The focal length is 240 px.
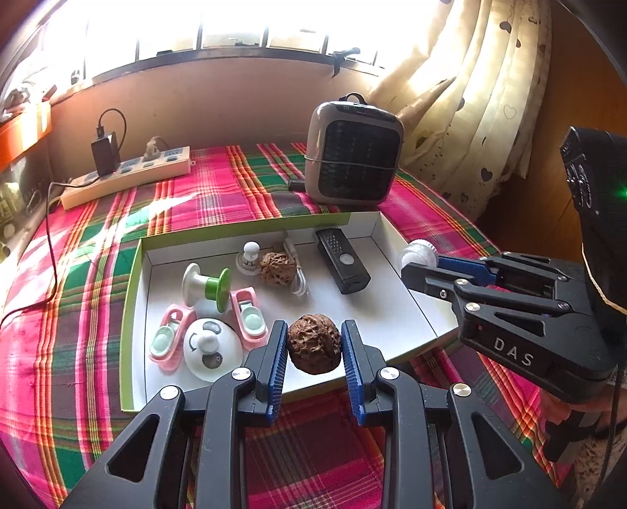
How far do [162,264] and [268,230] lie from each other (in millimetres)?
107

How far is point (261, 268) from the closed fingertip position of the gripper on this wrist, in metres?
0.075

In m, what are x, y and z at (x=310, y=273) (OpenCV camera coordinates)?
(-0.003, 0.007, 0.218)

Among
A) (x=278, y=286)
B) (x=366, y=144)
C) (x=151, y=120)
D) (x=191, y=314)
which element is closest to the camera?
(x=191, y=314)

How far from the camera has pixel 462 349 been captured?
0.602 feet

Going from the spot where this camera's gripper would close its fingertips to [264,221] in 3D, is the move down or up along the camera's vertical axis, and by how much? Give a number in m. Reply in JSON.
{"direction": "up", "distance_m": 0.074}

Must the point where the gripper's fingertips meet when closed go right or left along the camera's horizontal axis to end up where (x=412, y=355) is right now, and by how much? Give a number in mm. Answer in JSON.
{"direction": "right", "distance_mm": 71}

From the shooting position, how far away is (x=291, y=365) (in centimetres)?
15.7

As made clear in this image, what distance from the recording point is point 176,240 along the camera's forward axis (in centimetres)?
18.6

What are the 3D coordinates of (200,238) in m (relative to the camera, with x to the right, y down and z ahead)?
(-0.099, -0.024, 0.194)

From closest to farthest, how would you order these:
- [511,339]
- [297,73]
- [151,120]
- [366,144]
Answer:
[511,339] → [366,144] → [151,120] → [297,73]

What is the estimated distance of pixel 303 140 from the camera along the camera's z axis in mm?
506

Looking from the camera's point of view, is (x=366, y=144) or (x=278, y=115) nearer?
(x=366, y=144)

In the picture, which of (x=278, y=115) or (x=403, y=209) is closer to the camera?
(x=403, y=209)

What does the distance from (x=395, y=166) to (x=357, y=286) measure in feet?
0.569

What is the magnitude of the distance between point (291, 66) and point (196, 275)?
49.1cm

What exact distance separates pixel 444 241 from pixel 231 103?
1.590ft

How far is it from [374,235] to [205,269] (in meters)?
0.179

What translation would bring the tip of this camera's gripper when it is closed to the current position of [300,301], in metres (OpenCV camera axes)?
(-0.010, -0.006, 0.066)

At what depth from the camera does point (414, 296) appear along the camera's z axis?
8.46 inches

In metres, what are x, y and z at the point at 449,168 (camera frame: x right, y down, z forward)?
(0.419, -0.302, 0.616)

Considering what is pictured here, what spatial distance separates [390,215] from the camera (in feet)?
1.052

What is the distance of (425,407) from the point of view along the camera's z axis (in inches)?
2.47

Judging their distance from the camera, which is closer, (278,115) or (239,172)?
(239,172)

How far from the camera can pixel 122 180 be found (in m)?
0.273

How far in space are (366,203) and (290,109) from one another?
0.335 meters

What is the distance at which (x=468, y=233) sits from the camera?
1.097ft
